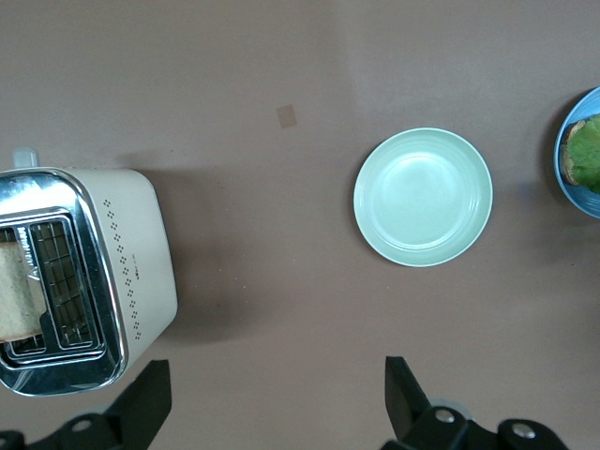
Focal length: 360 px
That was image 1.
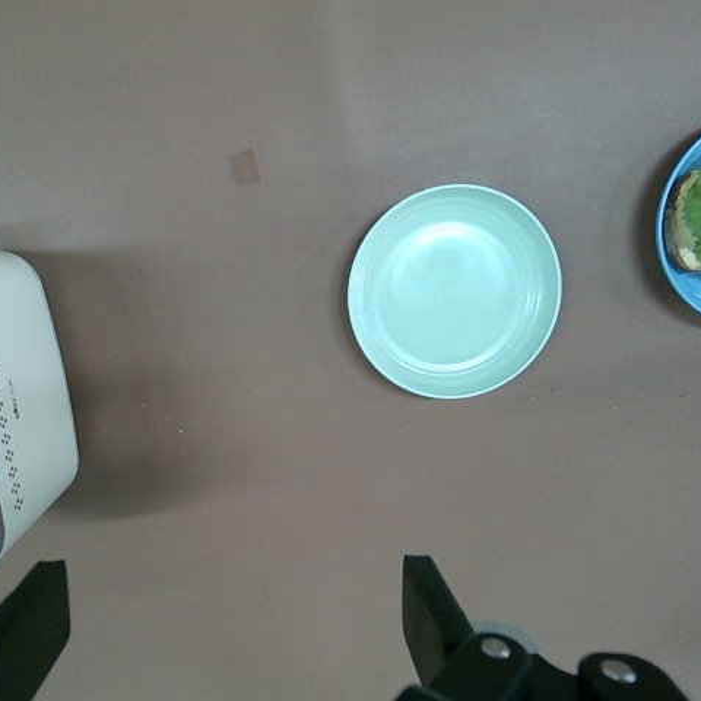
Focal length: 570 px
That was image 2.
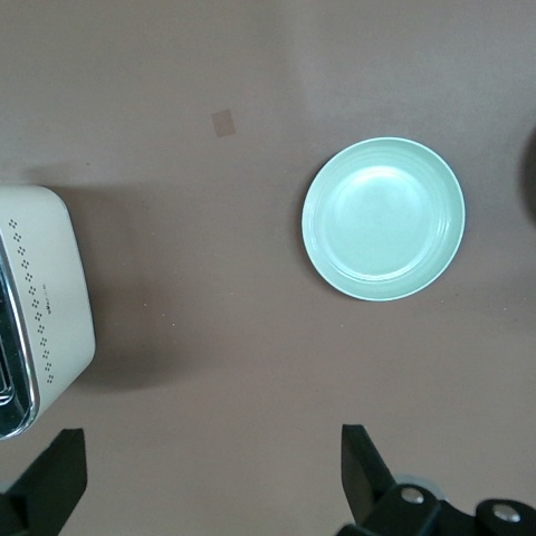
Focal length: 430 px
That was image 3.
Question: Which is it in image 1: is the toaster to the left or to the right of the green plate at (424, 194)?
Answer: Left.

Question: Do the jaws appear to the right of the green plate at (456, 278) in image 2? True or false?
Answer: False.

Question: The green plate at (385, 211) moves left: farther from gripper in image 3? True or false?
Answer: False.

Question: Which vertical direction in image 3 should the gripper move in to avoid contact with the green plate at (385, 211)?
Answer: Down.

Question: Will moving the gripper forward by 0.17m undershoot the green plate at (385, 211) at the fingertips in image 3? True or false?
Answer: True.

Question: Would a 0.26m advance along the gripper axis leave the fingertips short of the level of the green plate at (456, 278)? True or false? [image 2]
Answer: True.

